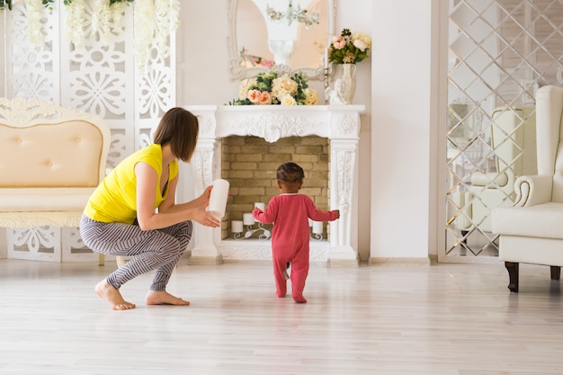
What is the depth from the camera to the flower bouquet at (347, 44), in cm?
492.2
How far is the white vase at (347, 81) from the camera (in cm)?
492.2
